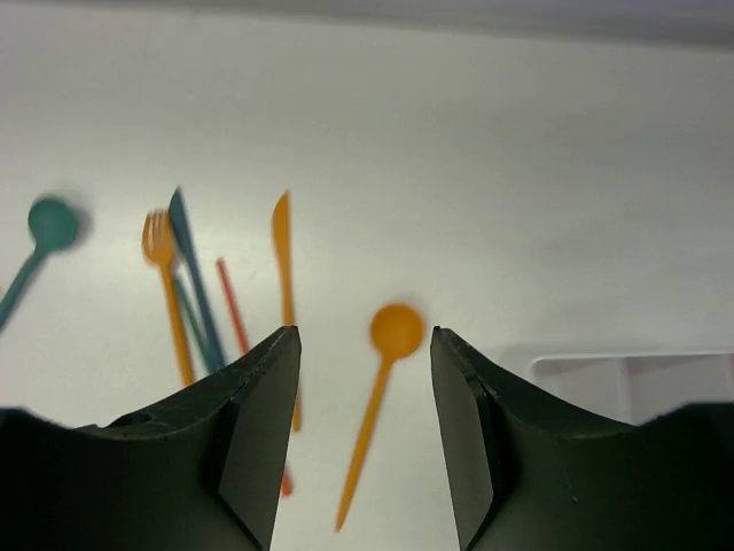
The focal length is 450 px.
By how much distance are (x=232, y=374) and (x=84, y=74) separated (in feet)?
1.31

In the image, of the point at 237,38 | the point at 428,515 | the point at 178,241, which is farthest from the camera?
the point at 237,38

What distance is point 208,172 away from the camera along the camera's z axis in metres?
0.37

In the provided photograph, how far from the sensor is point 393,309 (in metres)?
0.35

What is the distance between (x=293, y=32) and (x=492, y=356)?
320mm

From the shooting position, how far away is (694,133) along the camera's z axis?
0.38 metres

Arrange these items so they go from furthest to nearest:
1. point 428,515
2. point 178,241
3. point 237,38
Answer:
point 237,38 > point 178,241 > point 428,515

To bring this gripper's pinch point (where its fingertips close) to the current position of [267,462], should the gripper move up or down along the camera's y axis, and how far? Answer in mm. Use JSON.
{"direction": "down", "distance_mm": 23}

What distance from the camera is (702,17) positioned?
400 millimetres

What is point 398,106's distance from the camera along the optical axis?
0.38 metres

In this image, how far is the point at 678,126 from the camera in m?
0.38

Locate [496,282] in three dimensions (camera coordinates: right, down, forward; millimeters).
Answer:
(107, 7, 362)

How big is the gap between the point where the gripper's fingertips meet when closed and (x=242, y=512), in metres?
0.07

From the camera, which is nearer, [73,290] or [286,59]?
[73,290]

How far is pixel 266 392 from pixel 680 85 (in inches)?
17.88

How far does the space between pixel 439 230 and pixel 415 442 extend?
6.59 inches

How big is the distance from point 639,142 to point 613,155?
1.05 inches

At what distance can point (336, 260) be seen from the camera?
0.36m

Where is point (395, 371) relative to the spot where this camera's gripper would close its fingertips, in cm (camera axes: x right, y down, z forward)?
(2.5, 5.5, 20.3)

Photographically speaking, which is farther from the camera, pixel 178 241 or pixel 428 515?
pixel 178 241

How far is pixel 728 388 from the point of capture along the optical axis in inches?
9.85

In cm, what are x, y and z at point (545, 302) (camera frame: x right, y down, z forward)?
(14.6, 2.3, 36.1)

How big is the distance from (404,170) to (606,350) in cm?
21.6

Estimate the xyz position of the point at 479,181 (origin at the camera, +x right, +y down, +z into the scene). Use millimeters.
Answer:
(97, -76, 373)

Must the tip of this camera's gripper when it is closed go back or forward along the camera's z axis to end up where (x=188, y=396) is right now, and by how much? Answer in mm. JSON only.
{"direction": "back", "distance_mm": 61}

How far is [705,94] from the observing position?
1.271 ft
